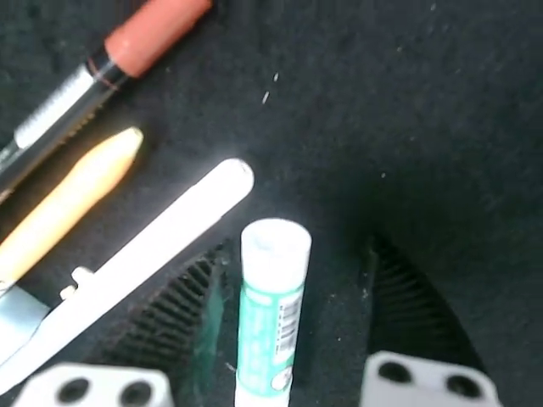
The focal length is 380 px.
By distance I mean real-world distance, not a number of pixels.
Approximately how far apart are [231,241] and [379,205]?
0.05 metres

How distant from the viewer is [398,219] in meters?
0.12

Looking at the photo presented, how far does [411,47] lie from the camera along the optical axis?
3.82 inches

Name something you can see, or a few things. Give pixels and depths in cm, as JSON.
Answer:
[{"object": "green-and-white glue stick", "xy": [269, 314], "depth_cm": 11.5}, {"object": "white pen", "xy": [152, 238], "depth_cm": 12.2}]

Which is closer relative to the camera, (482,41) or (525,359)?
(482,41)

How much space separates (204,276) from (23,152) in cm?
5.9

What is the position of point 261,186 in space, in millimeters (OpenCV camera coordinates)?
(-2, -3, 117)

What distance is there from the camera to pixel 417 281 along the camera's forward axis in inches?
4.03

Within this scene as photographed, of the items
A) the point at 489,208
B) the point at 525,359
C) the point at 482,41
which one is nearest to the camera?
the point at 482,41

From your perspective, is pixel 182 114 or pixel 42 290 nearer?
pixel 182 114

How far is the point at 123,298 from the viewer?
0.14 metres

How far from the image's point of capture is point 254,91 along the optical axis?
0.10 meters

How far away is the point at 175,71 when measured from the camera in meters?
0.10

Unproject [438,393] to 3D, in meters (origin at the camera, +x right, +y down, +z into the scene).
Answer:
(0.032, 0.037, 0.073)

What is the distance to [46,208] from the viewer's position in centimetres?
11.4

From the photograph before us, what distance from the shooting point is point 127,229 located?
12.5 centimetres

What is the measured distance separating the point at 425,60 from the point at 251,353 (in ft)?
0.33

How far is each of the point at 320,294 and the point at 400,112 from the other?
0.220ft
